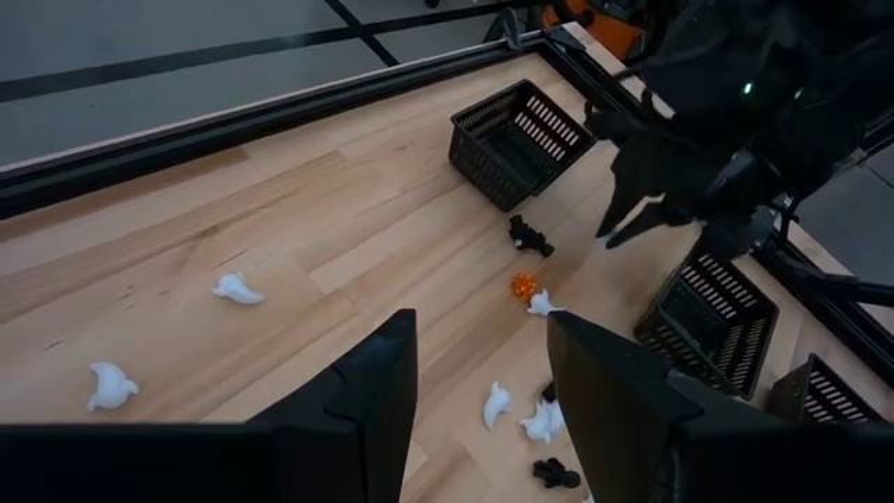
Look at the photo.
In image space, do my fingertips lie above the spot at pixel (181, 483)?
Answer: Yes.
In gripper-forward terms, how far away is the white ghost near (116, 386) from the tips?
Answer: 12 cm from the fingertips.
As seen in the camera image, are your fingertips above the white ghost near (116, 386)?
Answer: Yes.
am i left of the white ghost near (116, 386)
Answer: No.
